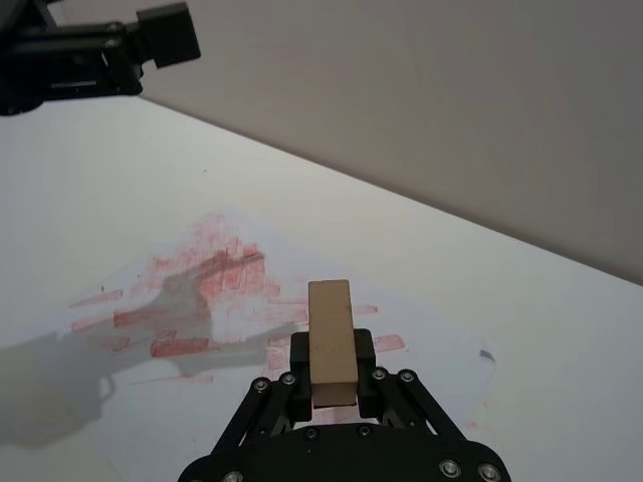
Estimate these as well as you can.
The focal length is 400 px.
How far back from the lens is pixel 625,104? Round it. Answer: 28 centimeters.
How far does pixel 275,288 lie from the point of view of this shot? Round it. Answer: 33 centimeters.
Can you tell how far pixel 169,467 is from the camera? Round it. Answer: 23 centimeters.
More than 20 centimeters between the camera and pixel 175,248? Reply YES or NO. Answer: YES.
